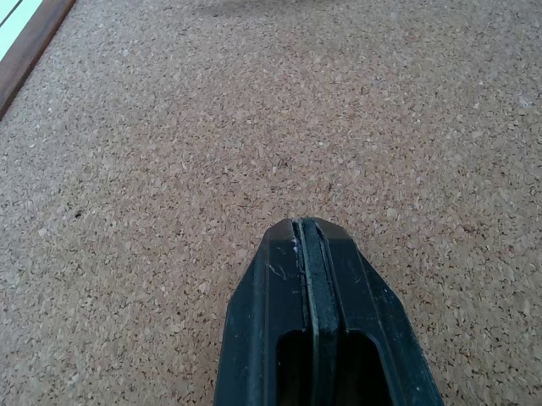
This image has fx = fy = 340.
Query: In this picture, how far from the camera is pixel <384, 211>? No need to be exact. Tell me briefly.
Result: Somewhere near 4in.
Query: In this picture, how far from the camera is pixel <510, 39>? No need to be exact. Tell me briefly.
Result: Somewhere near 6in.
Query: In this picture, how far from the camera is pixel <386, 73>? No need to be exact. Tell me briefly.
Result: Somewhere near 6in.
Query: In this picture, how far from the camera is pixel <171, 309>? No need to be exact. Tell me briefly.
Result: Somewhere near 4in.
Query: In this picture, how far from the camera is pixel <378, 141>? No need to be exact. Tell me briefly.
Result: Somewhere near 5in.
Query: In this picture, how far from the camera is pixel <99, 388>? No need to be exact. Tell me briefly.
Result: Somewhere near 4in.
Query: In the actual world, pixel <307, 194> is how far from pixel <171, 309>? No need to be exact. Answer in a sentence.
Result: It's about 2in.
